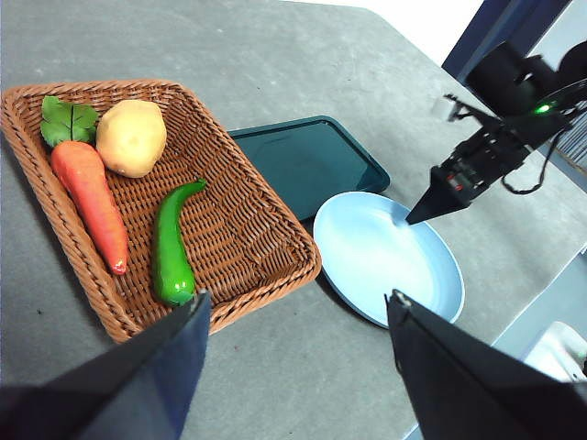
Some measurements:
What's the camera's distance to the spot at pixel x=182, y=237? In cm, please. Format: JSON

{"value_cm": 40.3}

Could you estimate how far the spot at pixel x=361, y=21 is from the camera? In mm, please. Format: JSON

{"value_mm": 1031}

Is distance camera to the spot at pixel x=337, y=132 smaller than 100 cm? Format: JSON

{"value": true}

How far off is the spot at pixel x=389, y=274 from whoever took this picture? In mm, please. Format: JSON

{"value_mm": 501}

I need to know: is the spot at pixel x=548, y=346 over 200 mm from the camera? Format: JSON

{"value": true}

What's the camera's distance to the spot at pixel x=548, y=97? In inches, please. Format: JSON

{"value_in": 15.2}

